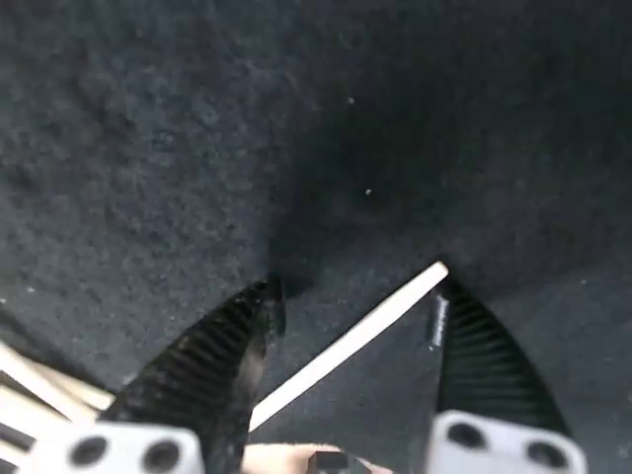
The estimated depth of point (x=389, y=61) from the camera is 0.079m.
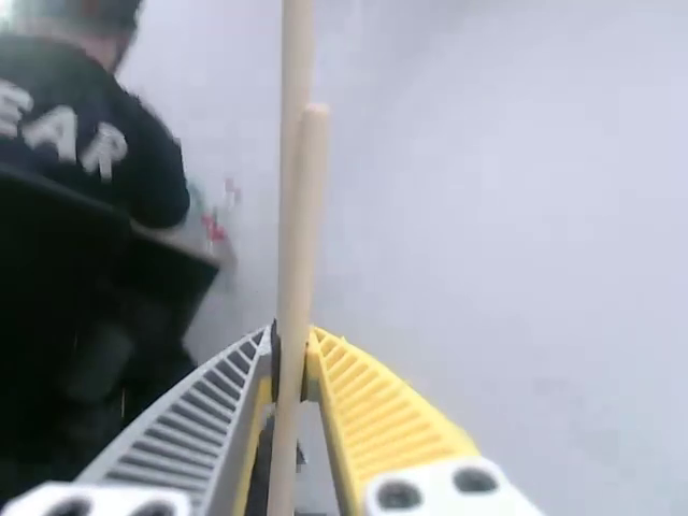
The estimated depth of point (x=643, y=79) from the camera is 0.450m.
